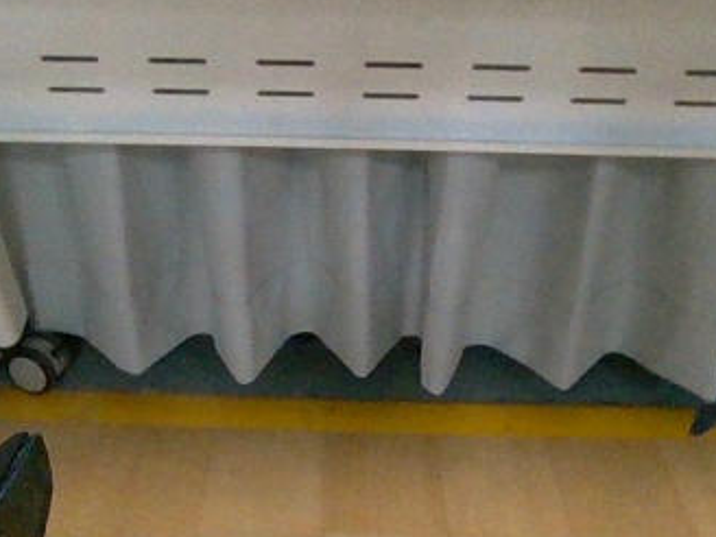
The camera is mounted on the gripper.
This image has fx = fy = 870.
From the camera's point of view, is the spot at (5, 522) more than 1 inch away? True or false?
True

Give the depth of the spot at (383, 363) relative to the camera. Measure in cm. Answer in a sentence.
The estimated depth of the spot at (383, 363) from the camera is 97.9 centimetres.

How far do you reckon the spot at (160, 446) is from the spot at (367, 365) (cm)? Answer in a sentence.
The spot at (160, 446) and the spot at (367, 365) are 22.2 centimetres apart.

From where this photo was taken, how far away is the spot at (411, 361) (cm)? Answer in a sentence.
The estimated depth of the spot at (411, 361) from the camera is 98.4 centimetres.

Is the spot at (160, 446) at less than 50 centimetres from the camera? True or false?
False

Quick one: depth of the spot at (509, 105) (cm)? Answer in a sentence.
Seen from the camera, the spot at (509, 105) lies at a depth of 73.9 centimetres.

